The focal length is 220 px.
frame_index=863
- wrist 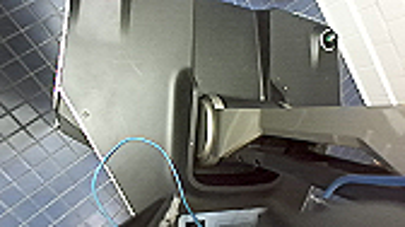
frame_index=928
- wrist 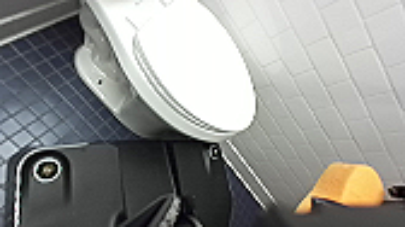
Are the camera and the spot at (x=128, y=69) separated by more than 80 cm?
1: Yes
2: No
2: No
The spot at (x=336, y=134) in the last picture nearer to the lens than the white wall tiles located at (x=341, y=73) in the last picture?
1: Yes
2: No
2: No
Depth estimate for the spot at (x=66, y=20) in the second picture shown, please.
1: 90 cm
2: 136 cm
1: 90 cm
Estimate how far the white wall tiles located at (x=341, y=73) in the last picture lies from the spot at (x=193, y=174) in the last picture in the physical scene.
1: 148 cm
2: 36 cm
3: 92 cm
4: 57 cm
4: 57 cm
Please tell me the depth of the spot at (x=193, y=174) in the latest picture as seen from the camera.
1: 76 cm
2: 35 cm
1: 76 cm
